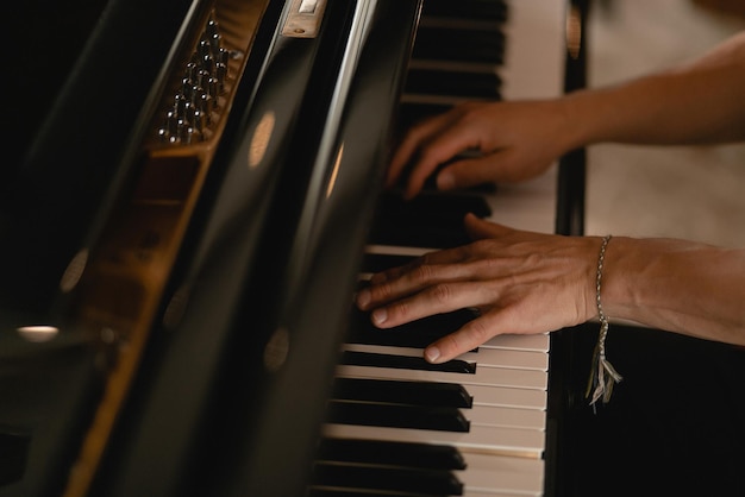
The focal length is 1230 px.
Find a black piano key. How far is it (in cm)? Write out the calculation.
Pixel: (390, 453)
Edge pixels: (319, 448), (464, 459)
Size in pixels = √((464 - 319)² + (459 - 448)²) = 145 px
True size ≈ 9.1 cm
Distance = focal length · true size / size in pixels = 1230 · 9.1 / 145 = 77.2 cm
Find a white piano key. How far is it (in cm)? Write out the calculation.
Pixel: (451, 438)
Edge pixels: (323, 431), (544, 442)
Size in pixels = √((544 - 323)² + (442 - 431)²) = 221 px
True size ≈ 14.1 cm
Distance = focal length · true size / size in pixels = 1230 · 14.1 / 221 = 78.5 cm
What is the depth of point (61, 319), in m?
0.673
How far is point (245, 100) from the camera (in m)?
0.757
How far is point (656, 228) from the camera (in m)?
1.169
